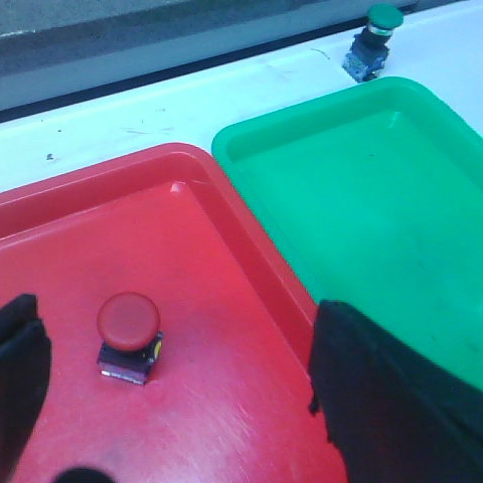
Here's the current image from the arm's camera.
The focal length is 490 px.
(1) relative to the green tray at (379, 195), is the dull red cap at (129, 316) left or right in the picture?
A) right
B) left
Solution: B)
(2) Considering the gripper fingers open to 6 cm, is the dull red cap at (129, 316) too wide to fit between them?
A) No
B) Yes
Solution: A)
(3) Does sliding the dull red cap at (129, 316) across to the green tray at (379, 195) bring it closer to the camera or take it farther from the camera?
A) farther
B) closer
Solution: A)
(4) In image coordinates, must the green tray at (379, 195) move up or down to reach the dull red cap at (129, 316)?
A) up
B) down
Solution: B)
